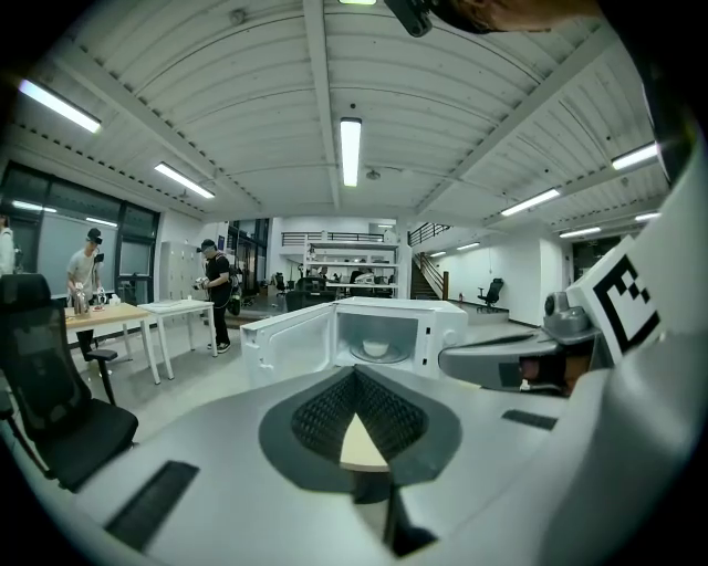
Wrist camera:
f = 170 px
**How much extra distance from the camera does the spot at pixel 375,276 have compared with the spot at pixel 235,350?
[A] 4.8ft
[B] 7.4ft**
[A] 4.8ft

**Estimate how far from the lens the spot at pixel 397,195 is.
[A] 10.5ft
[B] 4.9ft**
[A] 10.5ft

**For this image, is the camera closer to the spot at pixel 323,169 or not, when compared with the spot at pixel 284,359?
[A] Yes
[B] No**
[B] No

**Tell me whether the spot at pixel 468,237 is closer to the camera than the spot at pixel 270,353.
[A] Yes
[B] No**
[B] No

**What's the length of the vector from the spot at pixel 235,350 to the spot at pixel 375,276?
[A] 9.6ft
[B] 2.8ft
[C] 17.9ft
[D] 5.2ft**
[A] 9.6ft

